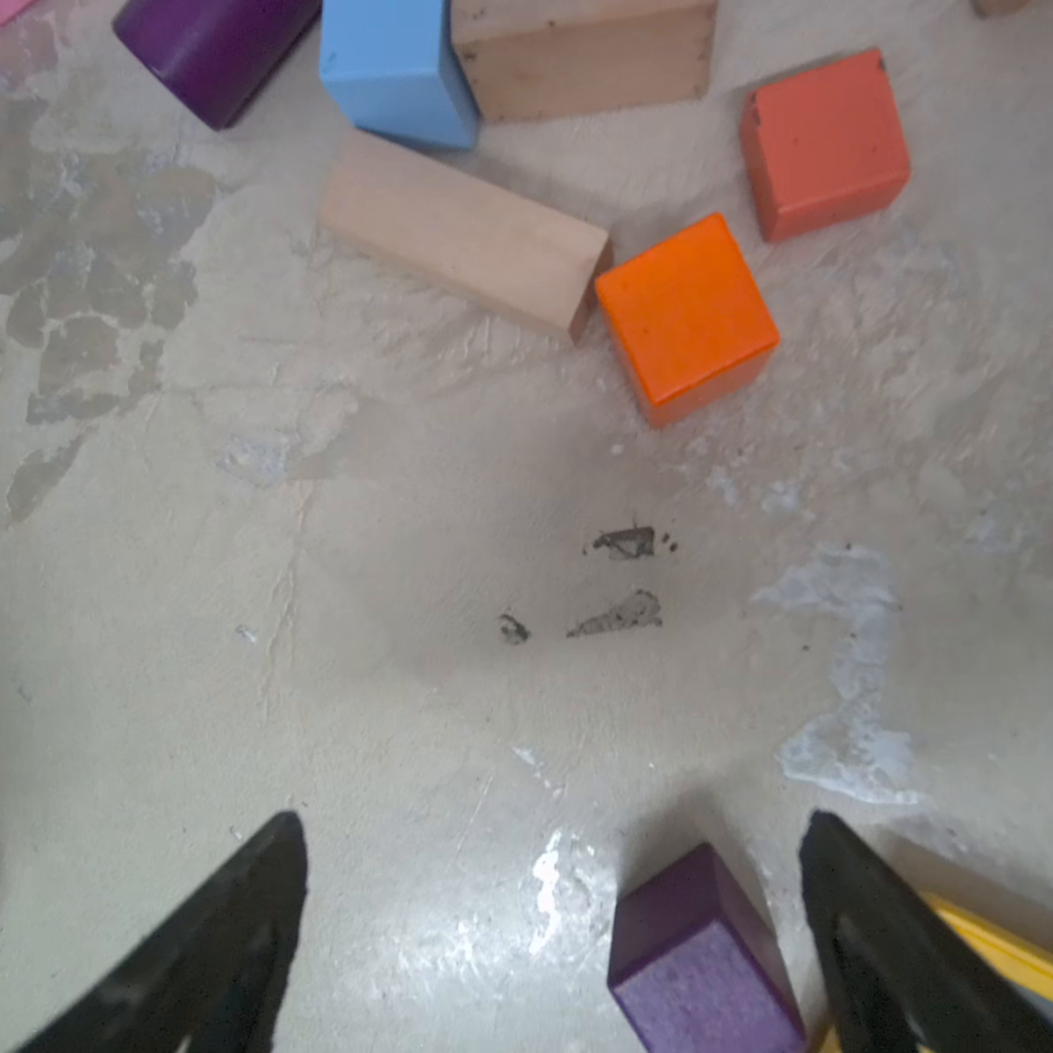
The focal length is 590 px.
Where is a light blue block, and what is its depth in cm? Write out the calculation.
Location: (396, 72)
Edges: (320, 75), (465, 75)
Apparent size = 465 - 320 = 145 px
Real size ≈ 3.4 cm
Depth = focal length × real size / apparent size = 590 × 3.4 / 145 = 13.8 cm
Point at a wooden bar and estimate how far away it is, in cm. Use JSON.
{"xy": [462, 239], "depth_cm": 14.9}
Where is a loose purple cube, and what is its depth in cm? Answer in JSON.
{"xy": [703, 958], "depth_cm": 11.9}
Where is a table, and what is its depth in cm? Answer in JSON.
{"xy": [554, 822], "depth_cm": 15.7}
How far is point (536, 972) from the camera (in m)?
0.157
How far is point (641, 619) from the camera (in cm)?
15.5
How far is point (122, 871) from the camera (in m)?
0.176
